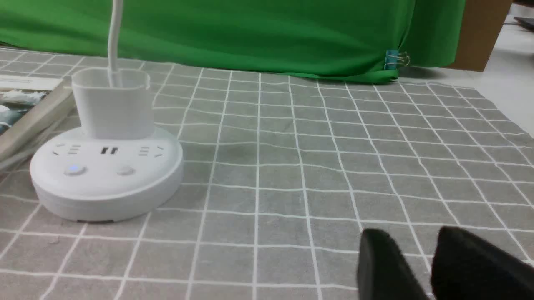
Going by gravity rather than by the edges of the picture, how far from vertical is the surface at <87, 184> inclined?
approx. 83°
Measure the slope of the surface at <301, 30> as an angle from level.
approx. 87°
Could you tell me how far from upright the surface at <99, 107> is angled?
approx. 2°
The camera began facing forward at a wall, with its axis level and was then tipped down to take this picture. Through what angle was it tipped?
approx. 33°
